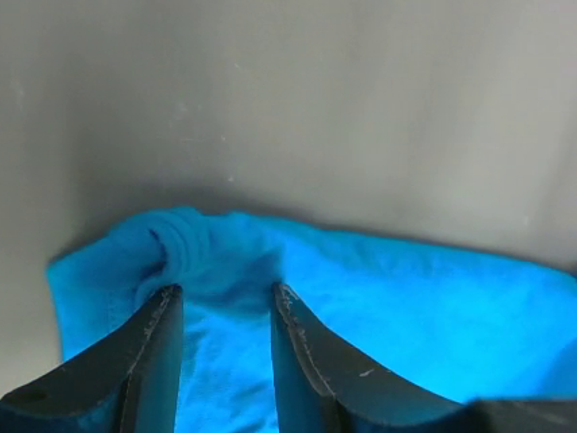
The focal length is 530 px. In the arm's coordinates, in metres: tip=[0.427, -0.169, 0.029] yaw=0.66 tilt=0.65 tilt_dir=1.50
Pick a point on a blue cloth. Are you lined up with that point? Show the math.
Blue cloth: at (440, 313)
Where the gripper would land if lowered vertically: (217, 291)
Gap right in the picture: about 0.086 m
Gap up in the picture: about -0.028 m
Picture right, in the arm's axes = (cos(yaw), sin(yaw)) = (cos(0.66), sin(0.66)) = (0.790, 0.613)
Picture up, in the arm's axes = (-sin(yaw), cos(yaw)) = (-0.613, 0.790)
Move = gap right * picture right + gap up * picture up = 0.086 * (0.790, 0.613) + (-0.028) * (-0.613, 0.790) = (0.085, 0.031) m
Goal = tip + move = (0.427, -0.169) + (0.085, 0.031) = (0.512, -0.138) m
Distance to move = sqrt(0.085^2 + 0.031^2) = 0.090 m
Lined up (within 0.02 m)? 0.090 >= 0.02, so no
